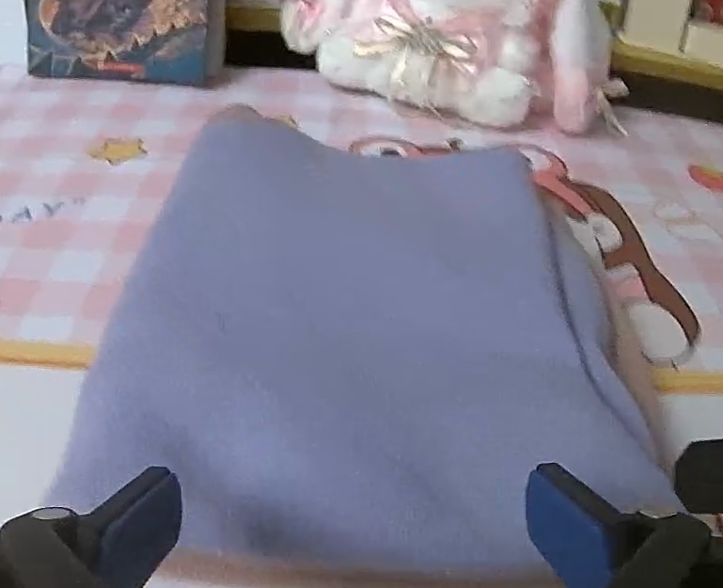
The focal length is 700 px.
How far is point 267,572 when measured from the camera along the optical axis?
20.1 centimetres

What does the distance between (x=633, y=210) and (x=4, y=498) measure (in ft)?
1.209

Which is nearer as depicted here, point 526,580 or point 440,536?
point 440,536

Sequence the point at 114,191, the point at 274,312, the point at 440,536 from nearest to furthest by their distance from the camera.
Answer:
the point at 440,536 < the point at 274,312 < the point at 114,191

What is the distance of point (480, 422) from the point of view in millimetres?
202

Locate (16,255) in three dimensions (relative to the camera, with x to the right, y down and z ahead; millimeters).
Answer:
(-178, -21, 332)

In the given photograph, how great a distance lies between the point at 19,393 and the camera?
0.260m

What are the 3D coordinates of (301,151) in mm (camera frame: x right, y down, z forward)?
(-28, -66, 320)

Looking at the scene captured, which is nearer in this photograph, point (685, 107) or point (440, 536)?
point (440, 536)

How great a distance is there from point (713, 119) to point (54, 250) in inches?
21.08

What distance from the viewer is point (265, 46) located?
56.1cm

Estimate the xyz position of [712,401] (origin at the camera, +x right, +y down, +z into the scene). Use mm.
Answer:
(155, 47, 281)

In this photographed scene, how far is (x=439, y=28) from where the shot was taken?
449 mm

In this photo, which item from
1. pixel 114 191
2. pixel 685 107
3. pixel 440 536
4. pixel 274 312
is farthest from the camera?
pixel 685 107

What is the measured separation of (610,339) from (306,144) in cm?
16.6

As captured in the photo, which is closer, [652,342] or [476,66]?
[652,342]

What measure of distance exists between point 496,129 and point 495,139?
0.62 inches

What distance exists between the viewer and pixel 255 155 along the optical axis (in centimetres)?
31.2

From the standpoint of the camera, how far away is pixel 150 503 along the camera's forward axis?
119 mm

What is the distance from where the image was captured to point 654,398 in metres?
0.277

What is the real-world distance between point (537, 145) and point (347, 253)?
0.258 meters

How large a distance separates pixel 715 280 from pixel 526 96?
18.4 centimetres

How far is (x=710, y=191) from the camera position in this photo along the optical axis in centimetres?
43.9
